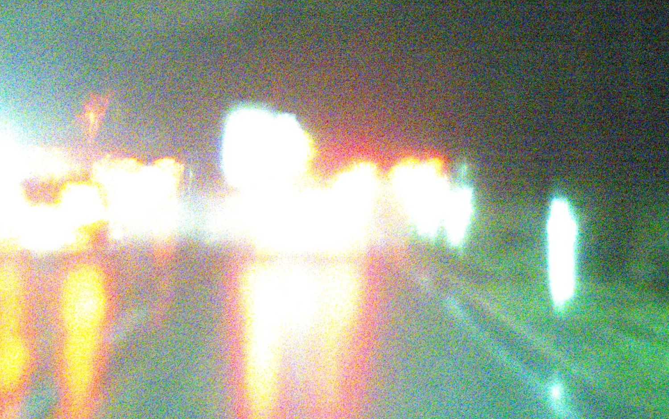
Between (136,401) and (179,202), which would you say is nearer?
(136,401)

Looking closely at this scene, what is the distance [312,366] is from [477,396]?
43.5 feet

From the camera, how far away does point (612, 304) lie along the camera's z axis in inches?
654

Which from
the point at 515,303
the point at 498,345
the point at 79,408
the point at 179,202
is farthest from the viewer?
the point at 179,202

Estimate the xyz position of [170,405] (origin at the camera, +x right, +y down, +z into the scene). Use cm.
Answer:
(-106, 126, 995)

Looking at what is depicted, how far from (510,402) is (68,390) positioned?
9.79 ft

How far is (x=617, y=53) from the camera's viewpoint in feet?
110

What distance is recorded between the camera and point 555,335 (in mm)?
14073

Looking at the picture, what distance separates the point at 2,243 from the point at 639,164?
49.5 ft

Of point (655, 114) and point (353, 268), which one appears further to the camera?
point (655, 114)

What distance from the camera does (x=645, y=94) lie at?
1339 inches

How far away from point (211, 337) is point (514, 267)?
913 centimetres

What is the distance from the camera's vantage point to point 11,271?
897 inches

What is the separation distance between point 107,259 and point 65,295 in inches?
32.3

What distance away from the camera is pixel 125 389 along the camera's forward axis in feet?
34.3

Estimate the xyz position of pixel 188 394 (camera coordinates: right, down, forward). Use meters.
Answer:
(-1.00, 1.25, 10.47)

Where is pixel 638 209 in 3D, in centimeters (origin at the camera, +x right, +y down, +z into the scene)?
(645, 0, 3228)

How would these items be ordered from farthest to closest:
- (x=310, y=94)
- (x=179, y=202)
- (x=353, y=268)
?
(x=310, y=94) → (x=179, y=202) → (x=353, y=268)

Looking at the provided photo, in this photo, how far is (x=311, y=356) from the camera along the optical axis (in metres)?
23.8

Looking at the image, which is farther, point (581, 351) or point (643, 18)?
point (643, 18)

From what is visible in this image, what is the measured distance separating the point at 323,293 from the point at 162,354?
439 inches

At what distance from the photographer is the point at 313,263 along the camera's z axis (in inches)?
936

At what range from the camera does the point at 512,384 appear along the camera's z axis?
36.8ft
